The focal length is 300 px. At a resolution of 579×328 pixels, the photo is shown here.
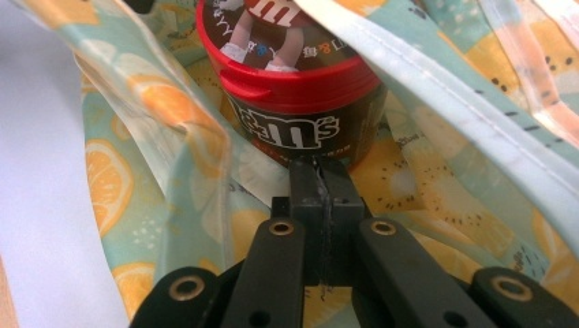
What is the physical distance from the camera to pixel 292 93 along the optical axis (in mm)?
80

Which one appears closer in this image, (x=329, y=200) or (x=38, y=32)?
(x=329, y=200)

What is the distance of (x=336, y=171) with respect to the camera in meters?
0.092

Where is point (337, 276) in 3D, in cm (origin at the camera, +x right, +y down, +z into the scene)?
(1.3, 2.9, 7.7)

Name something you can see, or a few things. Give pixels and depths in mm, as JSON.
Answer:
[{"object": "tub", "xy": [301, 103], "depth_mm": 83}]

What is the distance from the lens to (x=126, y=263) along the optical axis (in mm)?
88

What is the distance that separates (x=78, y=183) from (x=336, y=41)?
15.7 cm

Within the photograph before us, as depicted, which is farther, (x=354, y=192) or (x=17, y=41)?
(x=17, y=41)

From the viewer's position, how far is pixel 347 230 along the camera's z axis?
0.251 ft

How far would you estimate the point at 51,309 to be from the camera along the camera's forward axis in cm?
13.4

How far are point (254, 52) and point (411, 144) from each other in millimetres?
85

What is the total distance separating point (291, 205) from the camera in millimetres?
78

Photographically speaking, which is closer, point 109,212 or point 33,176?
point 109,212

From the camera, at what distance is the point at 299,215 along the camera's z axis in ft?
0.254

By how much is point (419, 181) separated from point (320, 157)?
53 mm

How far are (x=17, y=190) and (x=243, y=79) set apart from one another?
16.3cm

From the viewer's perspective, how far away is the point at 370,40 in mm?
70

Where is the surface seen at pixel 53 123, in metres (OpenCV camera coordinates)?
(-0.143, -0.024, 0.179)
